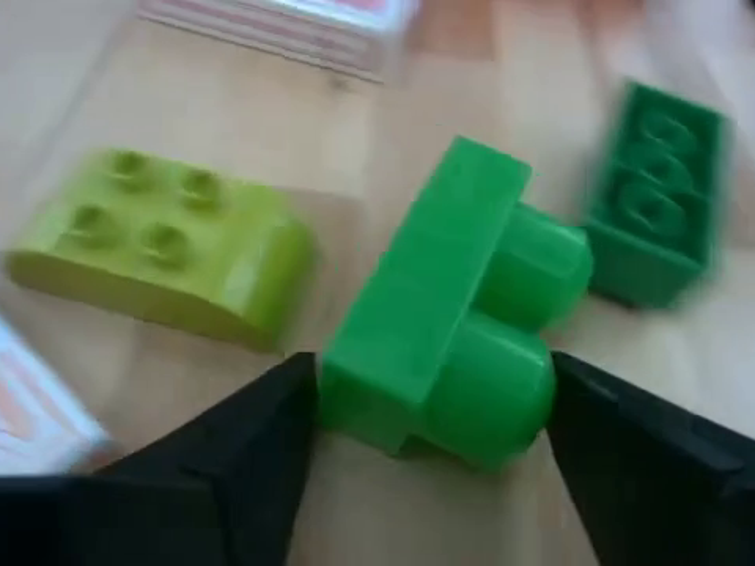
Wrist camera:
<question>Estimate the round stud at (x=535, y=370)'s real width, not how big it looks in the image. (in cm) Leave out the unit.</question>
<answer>2.1</answer>
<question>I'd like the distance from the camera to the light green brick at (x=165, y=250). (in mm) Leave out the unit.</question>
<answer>101</answer>
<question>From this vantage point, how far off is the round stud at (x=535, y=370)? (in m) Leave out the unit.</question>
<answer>0.089</answer>
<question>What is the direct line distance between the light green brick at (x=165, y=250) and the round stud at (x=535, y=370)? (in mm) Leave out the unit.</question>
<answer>74</answer>
